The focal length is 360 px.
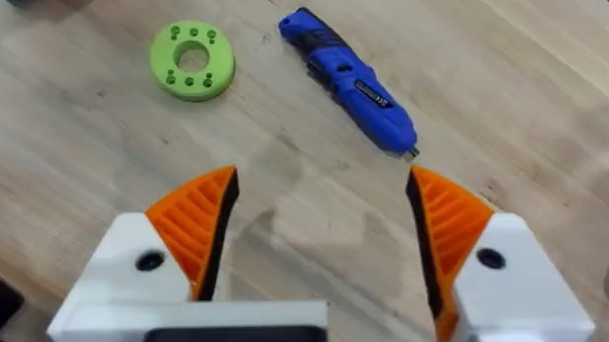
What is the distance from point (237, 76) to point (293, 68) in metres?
0.065

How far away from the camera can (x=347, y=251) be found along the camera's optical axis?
405 mm

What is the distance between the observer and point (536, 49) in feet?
1.558

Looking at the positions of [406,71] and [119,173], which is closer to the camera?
[119,173]

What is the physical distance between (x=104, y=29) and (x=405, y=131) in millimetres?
353

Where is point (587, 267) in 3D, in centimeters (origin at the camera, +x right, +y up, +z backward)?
(35.0, -11.9, -44.0)

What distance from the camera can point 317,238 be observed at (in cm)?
40.3

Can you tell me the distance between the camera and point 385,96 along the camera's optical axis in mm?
393

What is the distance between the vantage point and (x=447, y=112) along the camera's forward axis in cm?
44.5

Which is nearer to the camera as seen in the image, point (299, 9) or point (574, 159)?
point (299, 9)

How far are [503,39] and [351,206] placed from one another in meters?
0.307

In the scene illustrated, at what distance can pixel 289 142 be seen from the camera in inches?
16.31

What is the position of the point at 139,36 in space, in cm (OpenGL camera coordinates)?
(-18.6, 15.3, -41.0)

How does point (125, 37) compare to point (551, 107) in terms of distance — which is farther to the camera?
point (551, 107)

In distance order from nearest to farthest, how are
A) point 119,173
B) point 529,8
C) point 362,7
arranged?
point 119,173
point 362,7
point 529,8

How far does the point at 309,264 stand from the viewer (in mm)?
398

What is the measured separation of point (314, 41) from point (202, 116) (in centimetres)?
15.1

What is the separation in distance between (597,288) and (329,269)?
13.23 inches

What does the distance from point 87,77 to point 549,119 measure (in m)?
0.559

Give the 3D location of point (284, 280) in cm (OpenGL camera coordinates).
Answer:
(-2.2, -11.8, -39.3)

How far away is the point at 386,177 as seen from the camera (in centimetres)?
42.3

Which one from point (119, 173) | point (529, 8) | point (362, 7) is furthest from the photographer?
point (529, 8)

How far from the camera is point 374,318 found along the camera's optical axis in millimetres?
399
